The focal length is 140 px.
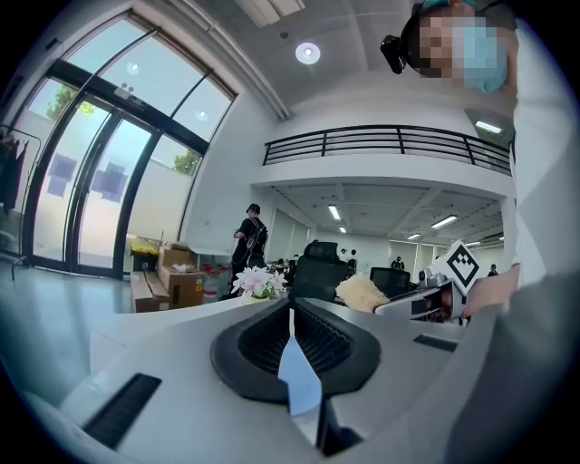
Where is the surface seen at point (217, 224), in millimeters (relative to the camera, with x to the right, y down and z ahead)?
(-1403, -144, 2464)

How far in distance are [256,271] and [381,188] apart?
3198 millimetres

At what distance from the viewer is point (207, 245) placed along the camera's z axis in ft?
7.507

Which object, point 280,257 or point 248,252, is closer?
point 248,252

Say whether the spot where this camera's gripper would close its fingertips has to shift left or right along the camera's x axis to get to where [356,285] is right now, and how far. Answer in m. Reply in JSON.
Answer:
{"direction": "right", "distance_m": 0.100}

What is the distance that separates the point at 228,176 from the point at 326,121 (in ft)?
8.618

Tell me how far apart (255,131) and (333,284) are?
375.7 cm

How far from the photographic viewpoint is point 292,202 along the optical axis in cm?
468.7

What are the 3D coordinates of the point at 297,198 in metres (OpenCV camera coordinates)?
(0.223, -1.046, 4.157)

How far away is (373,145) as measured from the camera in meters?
2.138

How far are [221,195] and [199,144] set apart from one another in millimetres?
1128

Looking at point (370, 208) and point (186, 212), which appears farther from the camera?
point (370, 208)

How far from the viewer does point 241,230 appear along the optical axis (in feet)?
6.516

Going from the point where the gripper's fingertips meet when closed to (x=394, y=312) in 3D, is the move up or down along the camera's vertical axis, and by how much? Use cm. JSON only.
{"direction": "down", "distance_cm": 6.7}

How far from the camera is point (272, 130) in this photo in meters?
3.469

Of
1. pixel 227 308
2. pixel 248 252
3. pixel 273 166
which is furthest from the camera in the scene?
pixel 273 166

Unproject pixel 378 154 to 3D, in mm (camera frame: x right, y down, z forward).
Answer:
(1476, -1301, 1890)

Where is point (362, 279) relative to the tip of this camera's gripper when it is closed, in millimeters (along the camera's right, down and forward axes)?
(114, 28, 99)

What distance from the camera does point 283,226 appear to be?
4.632 meters

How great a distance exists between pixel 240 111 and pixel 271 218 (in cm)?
292.8

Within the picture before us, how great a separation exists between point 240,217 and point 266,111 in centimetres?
318.9

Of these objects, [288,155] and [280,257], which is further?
[280,257]

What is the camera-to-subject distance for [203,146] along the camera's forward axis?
85.84 inches

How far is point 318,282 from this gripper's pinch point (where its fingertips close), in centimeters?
103.1

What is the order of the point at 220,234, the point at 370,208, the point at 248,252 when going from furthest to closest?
the point at 370,208, the point at 220,234, the point at 248,252

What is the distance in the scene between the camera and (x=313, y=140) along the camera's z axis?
2744 mm

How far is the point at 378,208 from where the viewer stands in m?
3.652
